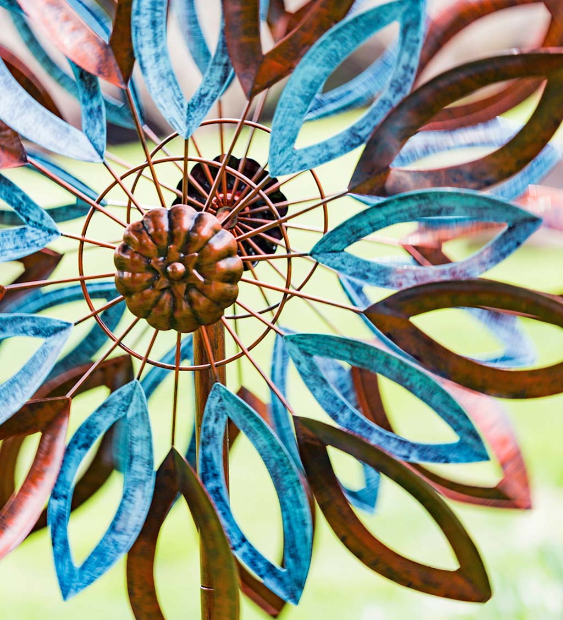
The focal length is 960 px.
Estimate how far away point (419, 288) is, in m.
0.617
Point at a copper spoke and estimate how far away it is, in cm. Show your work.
Position in the image: (302, 295)
Endpoints: (240, 279), (363, 313)
Span in the image = √((363 - 240)² + (313 - 279)²) = 128 px
Physical span ≈ 8.8 cm
Depth = focal length × physical span / span in the image = 960 × 8.8 / 128 = 66.0 cm
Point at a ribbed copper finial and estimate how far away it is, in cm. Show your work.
Position in the image: (178, 269)
Endpoints: (123, 238), (234, 300)
Span in the image = √((234 - 123)² + (300 - 238)²) = 127 px
Physical span ≈ 8.5 cm
Depth = focal length × physical span / span in the image = 960 × 8.5 / 127 = 64.3 cm
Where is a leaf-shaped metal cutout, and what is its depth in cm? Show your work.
Position in the image: (421, 212)
Endpoints: (310, 253), (539, 219)
Span in the image = √((539 - 310)² + (253 - 219)²) = 232 px
Physical span ≈ 14.7 cm
Depth = focal length × physical span / span in the image = 960 × 14.7 / 232 = 60.8 cm
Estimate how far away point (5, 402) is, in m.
0.638
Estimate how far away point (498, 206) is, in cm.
57.9
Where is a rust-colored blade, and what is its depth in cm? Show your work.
Position in the image: (364, 539)
Endpoints: (293, 420), (483, 601)
Span in the image = √((483 - 293)² + (601 - 420)²) = 262 px
Physical span ≈ 17.5 cm
Depth = focal length × physical span / span in the image = 960 × 17.5 / 262 = 64.1 cm
